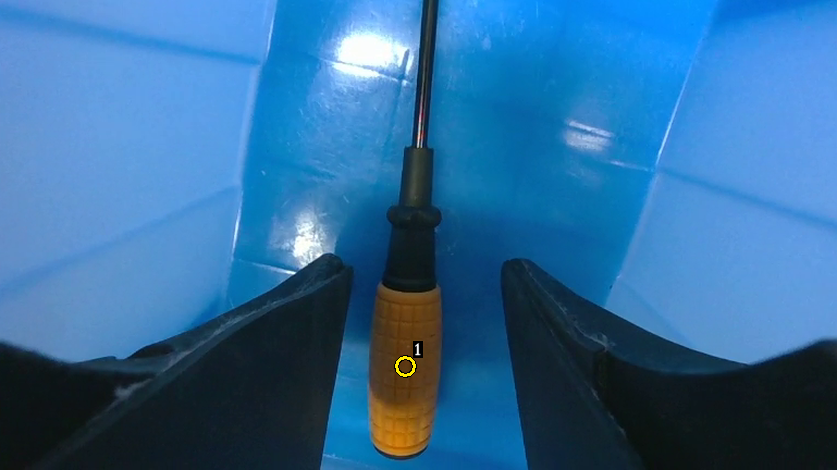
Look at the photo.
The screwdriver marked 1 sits 3 cm from the gripper's fingertips.
